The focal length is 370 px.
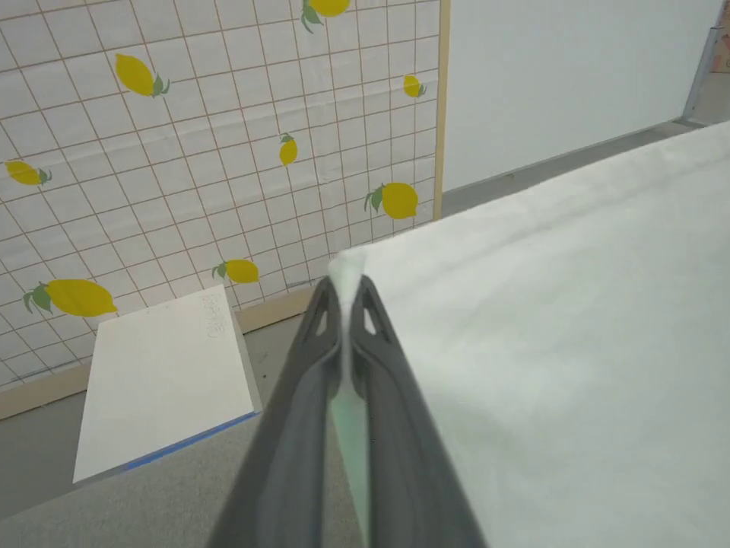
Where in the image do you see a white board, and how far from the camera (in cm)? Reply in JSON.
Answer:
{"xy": [165, 380], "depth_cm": 52.0}

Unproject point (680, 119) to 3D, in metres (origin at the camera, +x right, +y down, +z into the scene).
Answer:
(1.108, -0.542, 1.356)

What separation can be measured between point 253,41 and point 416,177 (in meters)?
0.382

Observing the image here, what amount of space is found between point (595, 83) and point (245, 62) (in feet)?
3.376

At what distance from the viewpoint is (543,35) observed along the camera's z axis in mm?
913

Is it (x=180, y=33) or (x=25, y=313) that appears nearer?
(x=180, y=33)

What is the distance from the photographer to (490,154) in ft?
3.439

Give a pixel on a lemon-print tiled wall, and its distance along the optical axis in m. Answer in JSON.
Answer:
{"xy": [74, 151], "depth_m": 0.464}

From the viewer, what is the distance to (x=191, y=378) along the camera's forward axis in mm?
520

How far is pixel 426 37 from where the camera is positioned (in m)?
0.605

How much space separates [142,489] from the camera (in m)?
0.210

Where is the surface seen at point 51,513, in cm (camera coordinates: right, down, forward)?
(-18.9, 14.6, 20.6)

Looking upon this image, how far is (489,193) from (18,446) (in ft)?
4.035

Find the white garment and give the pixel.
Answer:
[606, 342]

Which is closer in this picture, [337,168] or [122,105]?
[122,105]

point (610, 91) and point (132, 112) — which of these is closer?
point (132, 112)

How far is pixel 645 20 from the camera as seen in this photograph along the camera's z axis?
1037mm

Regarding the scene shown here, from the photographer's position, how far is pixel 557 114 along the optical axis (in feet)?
3.539

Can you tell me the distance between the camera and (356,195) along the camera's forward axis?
710 millimetres

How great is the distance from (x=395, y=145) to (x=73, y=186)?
0.520 m
